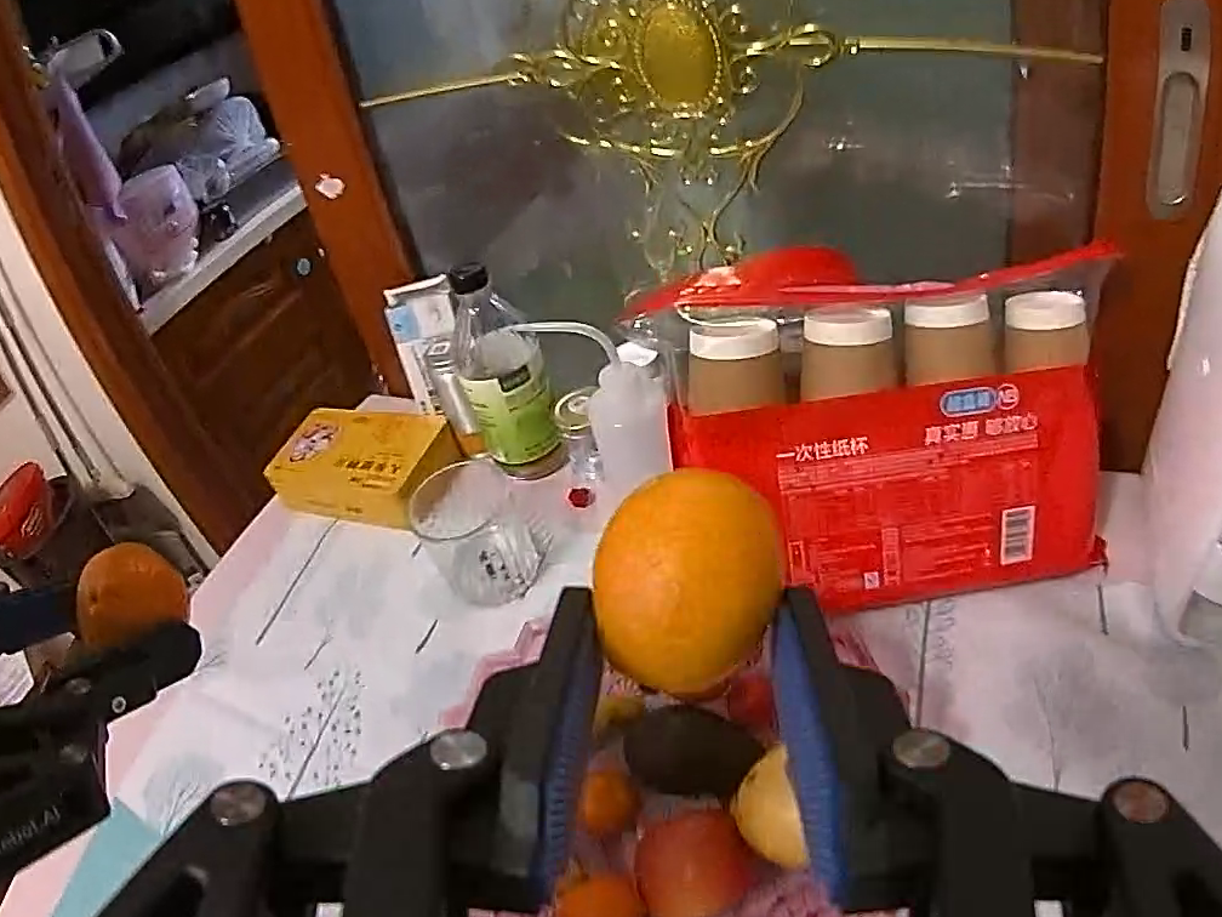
Q: Suppose one were moved onto the camera's line of sight to the other, both keeping their distances. Which of the lighter orange seen at (686, 576) or the avocado would do the blocking?
A: the avocado
B: the lighter orange
A: B
Q: Pulled directly away from the camera, would the lighter orange seen at (686, 576) lead the way ahead of the avocado?
A: no
B: yes
A: A
